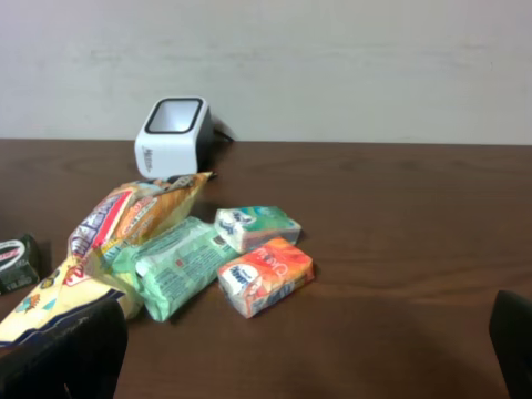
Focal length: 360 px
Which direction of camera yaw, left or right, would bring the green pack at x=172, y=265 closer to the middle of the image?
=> left
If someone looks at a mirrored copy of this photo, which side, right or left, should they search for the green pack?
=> right
